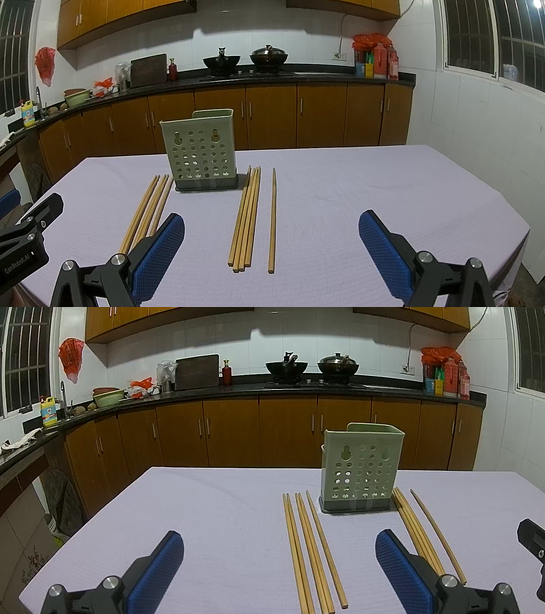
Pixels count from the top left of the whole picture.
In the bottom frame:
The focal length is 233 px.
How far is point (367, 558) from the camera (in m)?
0.29
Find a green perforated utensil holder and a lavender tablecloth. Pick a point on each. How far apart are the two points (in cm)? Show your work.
Green perforated utensil holder: at (361, 469), depth ~ 36.8 cm
Lavender tablecloth: at (213, 524), depth ~ 37.0 cm
Gap in the image plane ~ 26.1 cm
Depth gap = 37.0 - 36.8 = 0.2 cm
Straight-line distance = sqrt(gap in the image plane**2 + depth gap**2) = sqrt(26.1**2 + 0.2**2) = 26.1 cm
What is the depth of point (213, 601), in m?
0.23
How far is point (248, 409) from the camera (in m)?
1.50
